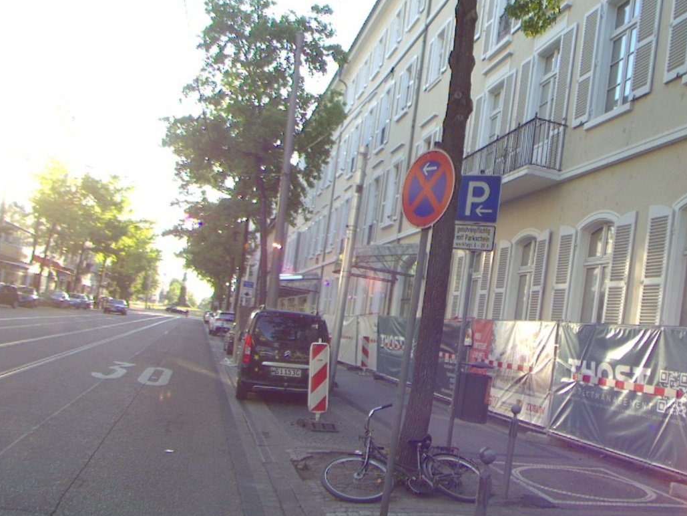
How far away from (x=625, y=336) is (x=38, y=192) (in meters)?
55.7

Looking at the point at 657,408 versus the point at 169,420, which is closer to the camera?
the point at 657,408

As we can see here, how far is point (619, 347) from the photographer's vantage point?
9.13 m

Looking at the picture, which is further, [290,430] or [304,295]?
[304,295]

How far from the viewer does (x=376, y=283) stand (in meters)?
23.2

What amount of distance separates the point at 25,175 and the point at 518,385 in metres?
62.9

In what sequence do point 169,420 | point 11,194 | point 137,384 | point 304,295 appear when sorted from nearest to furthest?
point 169,420 → point 137,384 → point 304,295 → point 11,194

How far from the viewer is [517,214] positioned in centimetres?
1468

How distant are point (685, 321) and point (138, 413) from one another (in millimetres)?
8208

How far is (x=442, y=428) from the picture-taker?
38.6 ft

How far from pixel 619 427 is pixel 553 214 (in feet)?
17.2

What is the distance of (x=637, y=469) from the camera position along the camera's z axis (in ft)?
29.5

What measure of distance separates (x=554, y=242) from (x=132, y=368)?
10.5 m

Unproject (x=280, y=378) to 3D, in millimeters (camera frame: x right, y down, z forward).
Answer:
(-1195, 2215, 12616)

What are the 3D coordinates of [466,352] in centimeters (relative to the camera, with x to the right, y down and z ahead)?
(273, 200, 1423)

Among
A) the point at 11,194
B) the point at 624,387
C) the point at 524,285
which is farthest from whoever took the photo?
the point at 11,194

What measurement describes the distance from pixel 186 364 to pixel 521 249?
11.1 metres

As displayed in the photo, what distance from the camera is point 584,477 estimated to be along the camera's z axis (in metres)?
8.11

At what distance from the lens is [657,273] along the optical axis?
9.51 m

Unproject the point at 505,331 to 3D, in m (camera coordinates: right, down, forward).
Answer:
(3.16, 1.36, 12.54)

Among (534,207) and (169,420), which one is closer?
(169,420)

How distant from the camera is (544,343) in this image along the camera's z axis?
11.1 meters

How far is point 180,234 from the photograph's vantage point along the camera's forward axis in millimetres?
59259
